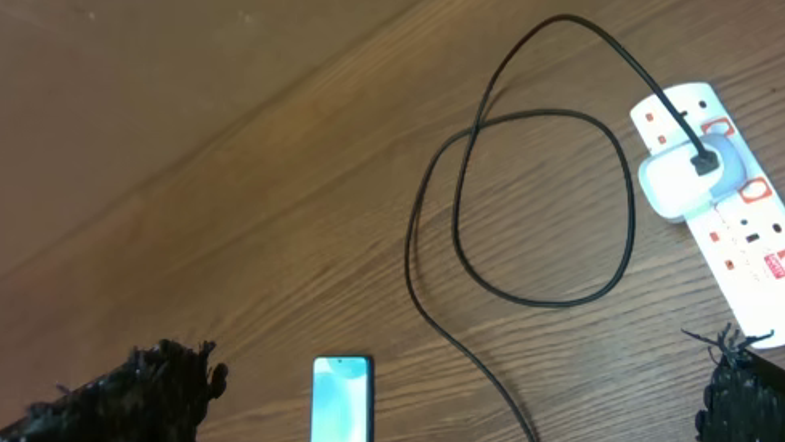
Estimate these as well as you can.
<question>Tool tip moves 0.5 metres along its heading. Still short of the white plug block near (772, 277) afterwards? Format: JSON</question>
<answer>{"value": false}</answer>
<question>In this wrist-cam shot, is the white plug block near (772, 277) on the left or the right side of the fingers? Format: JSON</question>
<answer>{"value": "right"}</answer>
